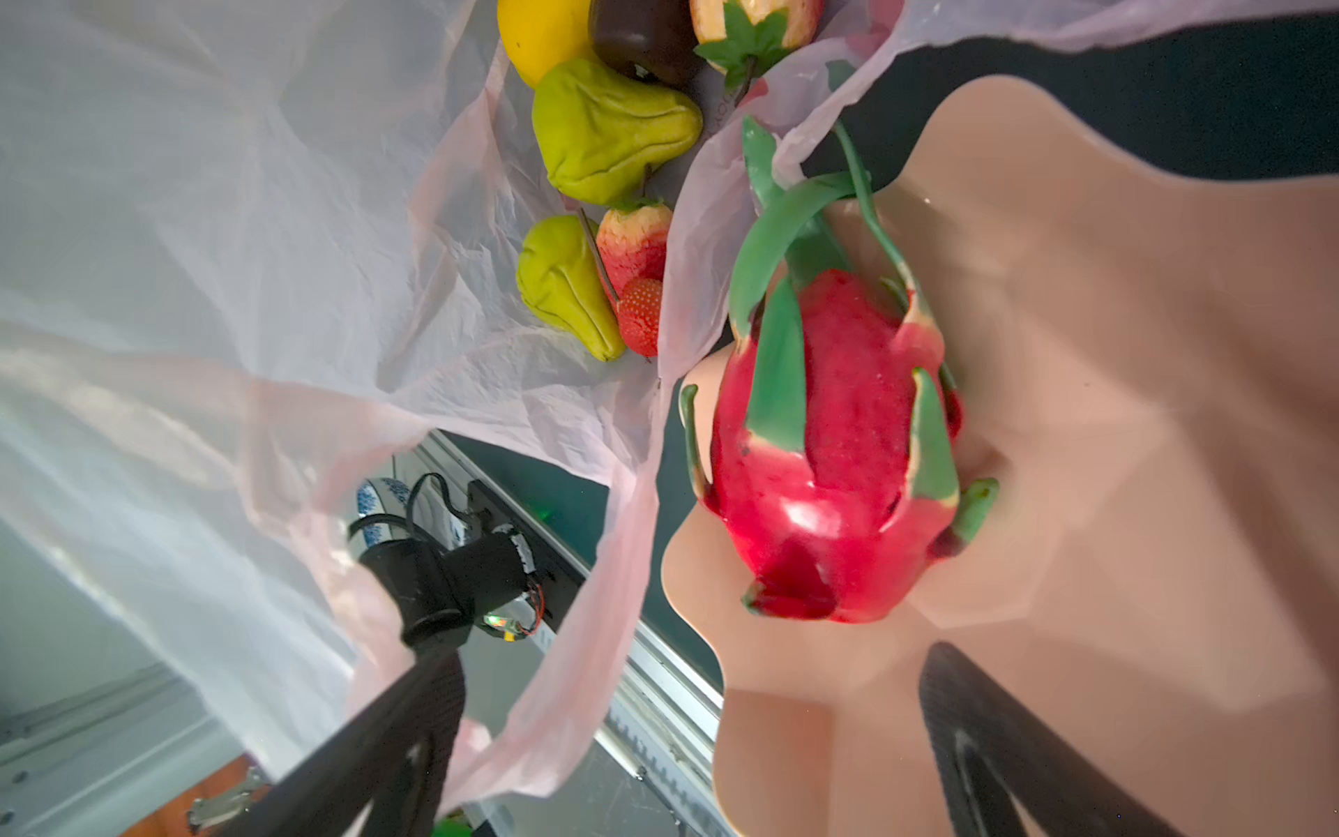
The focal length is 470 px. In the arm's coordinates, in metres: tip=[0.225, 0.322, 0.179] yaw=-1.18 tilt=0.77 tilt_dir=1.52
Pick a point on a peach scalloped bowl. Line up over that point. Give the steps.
Peach scalloped bowl: pixel (1132, 349)
Where the gripper would land: (834, 544)
Error right in the picture: about 0.066 m
Error up in the picture: about 0.058 m
Picture right, in the arm's axes = (cos(yaw), sin(yaw)) = (cos(-1.18), sin(-1.18)) = (0.381, -0.925)
Picture up, in the arm's axes = (-sin(yaw), cos(yaw)) = (0.925, 0.381)
Move = error right * picture right + error up * picture up = 0.066 * (0.381, -0.925) + 0.058 * (0.925, 0.381) = (0.079, -0.039) m
New position = tip + move = (0.225, 0.322) + (0.079, -0.039) = (0.304, 0.283) m
Distance to move = sqrt(0.079^2 + (-0.039)^2) = 0.088 m
Lined up before the move (within 0.02 m)? 0.088 >= 0.02, so no
